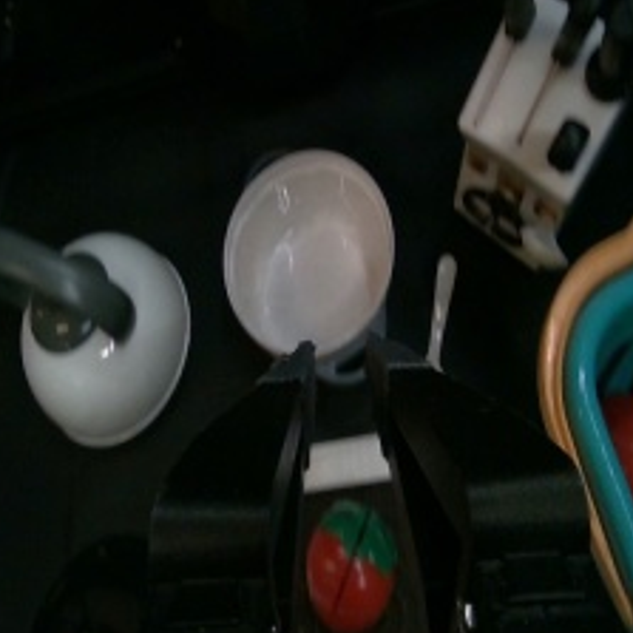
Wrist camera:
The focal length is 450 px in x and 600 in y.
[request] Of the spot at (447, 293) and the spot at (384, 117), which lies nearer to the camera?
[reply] The spot at (447, 293).
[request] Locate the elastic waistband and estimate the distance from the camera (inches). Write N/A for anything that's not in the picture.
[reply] N/A
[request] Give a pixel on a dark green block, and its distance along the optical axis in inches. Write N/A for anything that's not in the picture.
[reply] N/A
